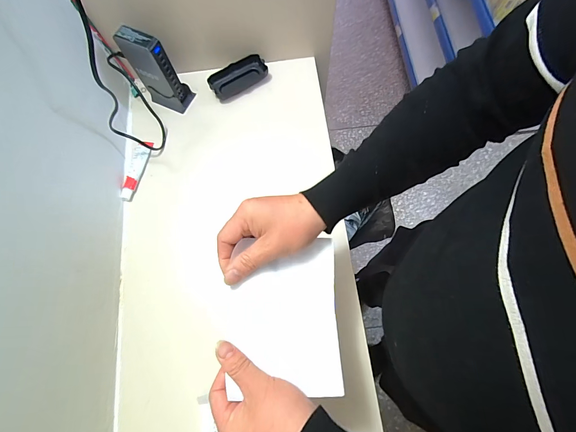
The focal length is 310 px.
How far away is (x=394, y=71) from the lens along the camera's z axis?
1685 millimetres

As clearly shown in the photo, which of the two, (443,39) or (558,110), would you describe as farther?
(443,39)

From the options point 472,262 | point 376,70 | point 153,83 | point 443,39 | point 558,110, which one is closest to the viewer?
point 558,110

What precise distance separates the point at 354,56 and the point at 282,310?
66.45 inches

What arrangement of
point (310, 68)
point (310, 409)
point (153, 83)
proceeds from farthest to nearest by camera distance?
1. point (310, 68)
2. point (153, 83)
3. point (310, 409)

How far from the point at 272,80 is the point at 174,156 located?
243mm

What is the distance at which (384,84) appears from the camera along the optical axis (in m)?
1.660

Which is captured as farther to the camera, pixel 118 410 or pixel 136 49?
pixel 136 49

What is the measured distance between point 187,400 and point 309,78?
61.7cm

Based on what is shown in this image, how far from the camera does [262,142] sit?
2.132 ft

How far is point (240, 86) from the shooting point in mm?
607

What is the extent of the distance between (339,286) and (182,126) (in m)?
0.404

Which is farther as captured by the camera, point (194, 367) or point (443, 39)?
point (443, 39)

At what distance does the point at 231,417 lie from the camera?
0.277 meters

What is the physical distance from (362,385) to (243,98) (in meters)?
0.535

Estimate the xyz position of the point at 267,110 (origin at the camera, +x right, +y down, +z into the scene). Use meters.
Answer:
(-0.042, -0.217, 0.636)

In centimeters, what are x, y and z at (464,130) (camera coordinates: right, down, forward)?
(17.8, -8.6, 31.2)

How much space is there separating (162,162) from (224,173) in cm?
11.8

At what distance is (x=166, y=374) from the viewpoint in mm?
459

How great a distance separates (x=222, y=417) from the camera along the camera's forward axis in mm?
284

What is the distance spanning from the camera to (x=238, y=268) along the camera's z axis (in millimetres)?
323

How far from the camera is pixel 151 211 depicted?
54.3 cm

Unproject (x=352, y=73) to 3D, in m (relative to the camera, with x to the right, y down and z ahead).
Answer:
(0.349, -0.770, 1.669)
